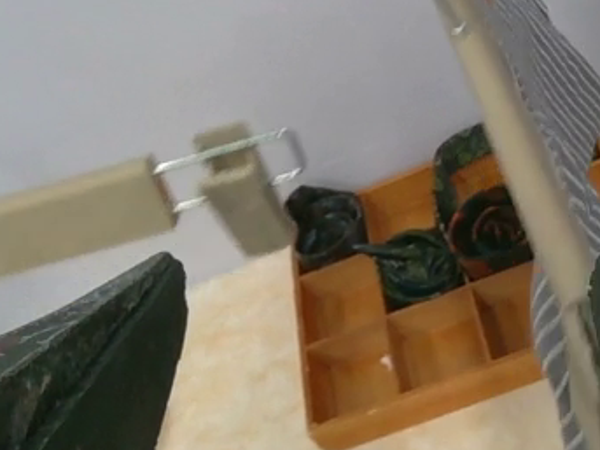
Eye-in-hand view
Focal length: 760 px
How far does pixel <392, 333> lie from the point of view of this shot?
Somewhere near 72.4 centimetres.
How far does pixel <228, 100> lie from the point of view of this shot?
Somewhere near 75.5 centimetres.
How far does pixel <369, 293> lie from the point of view of this shot?
Somewhere near 79.5 centimetres.
